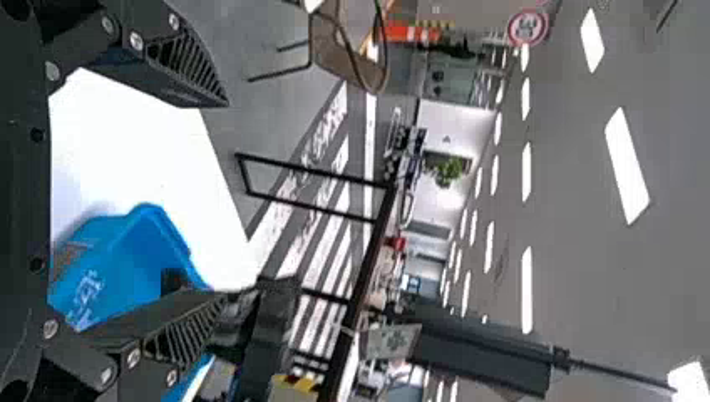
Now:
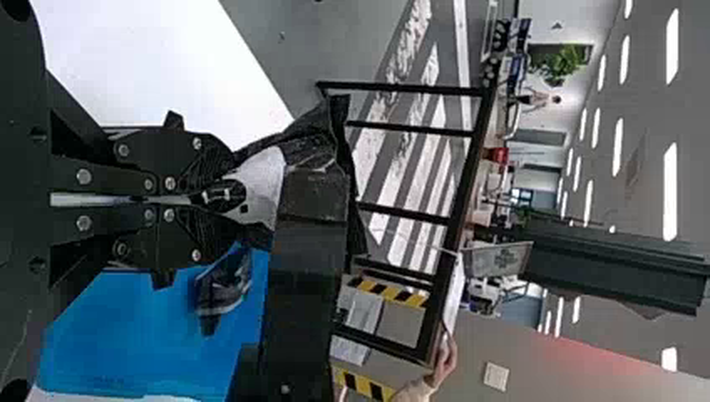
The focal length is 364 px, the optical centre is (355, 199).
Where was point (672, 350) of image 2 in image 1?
out of view
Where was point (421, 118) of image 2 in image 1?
[327, 199]
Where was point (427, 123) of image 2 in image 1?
[333, 205]
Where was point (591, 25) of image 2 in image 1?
[472, 144]
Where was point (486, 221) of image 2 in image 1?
[381, 305]
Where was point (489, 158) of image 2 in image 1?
[389, 245]
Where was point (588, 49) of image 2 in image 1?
[469, 162]
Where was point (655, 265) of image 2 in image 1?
[515, 352]
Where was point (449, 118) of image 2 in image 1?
[352, 203]
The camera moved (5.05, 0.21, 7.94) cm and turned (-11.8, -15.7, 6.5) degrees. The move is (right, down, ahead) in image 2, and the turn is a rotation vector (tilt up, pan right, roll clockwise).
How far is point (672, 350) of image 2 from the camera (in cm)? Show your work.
Same point in image 1: out of view, so can't triangulate
Depth by eye ≈ 328.9 cm
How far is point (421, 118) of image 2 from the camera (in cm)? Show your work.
Same point in image 1: (327, 199)
Lens distortion: small
Without the rotation = (327, 199) rotated by (11.8, 15.7, -6.5) degrees = (424, 119)
Disparity in x = 424 − 421 = 3 px, too small to triangulate
Depth by eye ≈ 398.1 cm
